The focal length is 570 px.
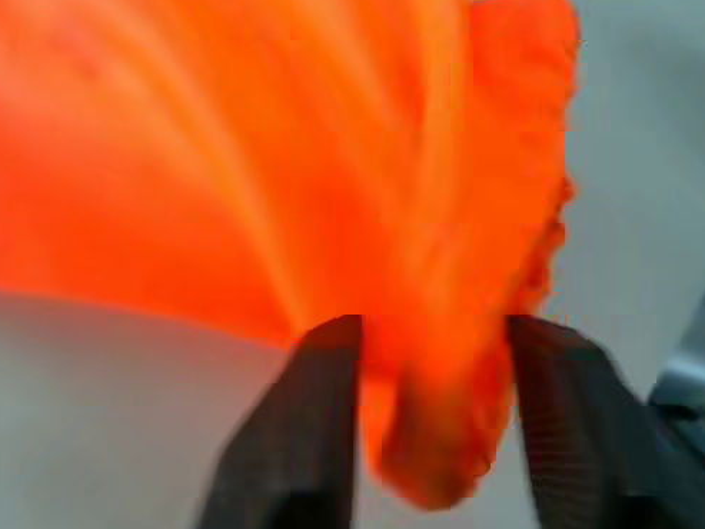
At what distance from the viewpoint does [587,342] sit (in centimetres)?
8.0

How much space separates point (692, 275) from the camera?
0.658 feet

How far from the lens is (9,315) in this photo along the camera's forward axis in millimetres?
132

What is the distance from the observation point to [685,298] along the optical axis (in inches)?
7.66

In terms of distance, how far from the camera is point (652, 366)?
0.174m
